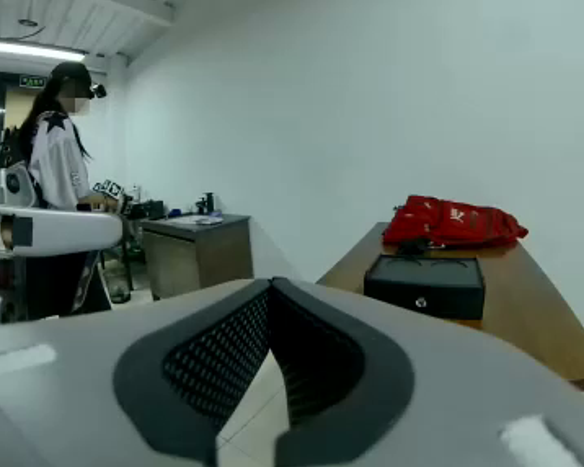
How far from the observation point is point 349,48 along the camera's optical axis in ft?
3.488

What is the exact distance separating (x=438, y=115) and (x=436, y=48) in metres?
0.331

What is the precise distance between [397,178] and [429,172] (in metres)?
0.160

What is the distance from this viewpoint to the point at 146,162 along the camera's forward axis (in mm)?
2488

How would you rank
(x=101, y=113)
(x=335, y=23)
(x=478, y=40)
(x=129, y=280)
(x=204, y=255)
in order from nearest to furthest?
(x=478, y=40) < (x=335, y=23) < (x=204, y=255) < (x=129, y=280) < (x=101, y=113)

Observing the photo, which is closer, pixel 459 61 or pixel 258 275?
pixel 459 61

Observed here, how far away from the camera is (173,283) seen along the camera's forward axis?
5.563 feet

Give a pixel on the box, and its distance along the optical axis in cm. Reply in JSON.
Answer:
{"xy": [424, 286], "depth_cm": 46.9}

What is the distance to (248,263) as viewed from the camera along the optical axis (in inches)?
71.67

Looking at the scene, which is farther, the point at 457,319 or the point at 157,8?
the point at 157,8

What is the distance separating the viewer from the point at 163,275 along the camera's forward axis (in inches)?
68.98

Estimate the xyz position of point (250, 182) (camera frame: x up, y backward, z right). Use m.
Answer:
(0.352, -1.680, -0.291)

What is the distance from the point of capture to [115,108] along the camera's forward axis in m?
2.609

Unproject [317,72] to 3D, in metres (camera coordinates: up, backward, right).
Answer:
(0.903, -1.202, 0.159)

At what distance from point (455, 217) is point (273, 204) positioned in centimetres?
107.9

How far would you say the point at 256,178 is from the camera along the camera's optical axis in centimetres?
163.7

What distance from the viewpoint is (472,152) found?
94.1 cm

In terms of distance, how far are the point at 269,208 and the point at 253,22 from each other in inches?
53.25
